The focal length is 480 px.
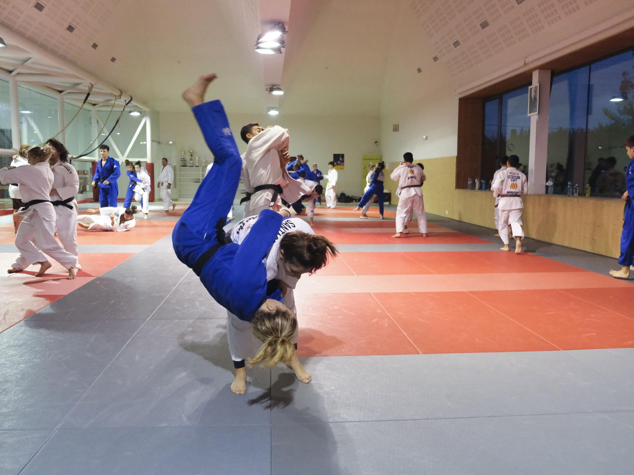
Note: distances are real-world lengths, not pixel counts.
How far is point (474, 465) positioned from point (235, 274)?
4.10ft

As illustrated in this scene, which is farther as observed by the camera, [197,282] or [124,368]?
[197,282]

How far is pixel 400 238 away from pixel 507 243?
6.41 ft

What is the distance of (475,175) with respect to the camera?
470 inches

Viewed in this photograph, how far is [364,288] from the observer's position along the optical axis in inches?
195

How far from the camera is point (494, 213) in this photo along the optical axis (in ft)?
31.2

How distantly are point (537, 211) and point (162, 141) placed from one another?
15.6 metres

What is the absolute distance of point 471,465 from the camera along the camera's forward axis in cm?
193

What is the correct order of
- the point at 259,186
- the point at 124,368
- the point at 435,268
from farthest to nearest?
1. the point at 435,268
2. the point at 259,186
3. the point at 124,368

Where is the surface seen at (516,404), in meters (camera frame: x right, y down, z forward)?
(1.02, 0.86, 2.45)

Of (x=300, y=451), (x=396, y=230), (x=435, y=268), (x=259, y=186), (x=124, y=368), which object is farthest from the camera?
(x=396, y=230)

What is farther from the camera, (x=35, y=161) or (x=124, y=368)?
(x=35, y=161)

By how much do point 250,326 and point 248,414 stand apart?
0.44 metres

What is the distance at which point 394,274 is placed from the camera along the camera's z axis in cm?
567

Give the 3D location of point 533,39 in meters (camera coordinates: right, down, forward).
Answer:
(3.64, -3.34, 8.02)

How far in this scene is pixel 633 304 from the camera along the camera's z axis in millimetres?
4344

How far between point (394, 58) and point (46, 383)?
1485 centimetres

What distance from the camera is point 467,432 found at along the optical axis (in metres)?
2.18

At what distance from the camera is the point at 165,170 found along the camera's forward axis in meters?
13.6

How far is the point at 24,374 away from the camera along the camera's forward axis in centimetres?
274

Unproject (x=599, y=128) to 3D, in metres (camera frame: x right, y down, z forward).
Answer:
(4.61, -1.79, 7.78)

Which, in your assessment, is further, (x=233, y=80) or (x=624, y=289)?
(x=233, y=80)

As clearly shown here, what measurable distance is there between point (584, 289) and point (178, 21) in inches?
519
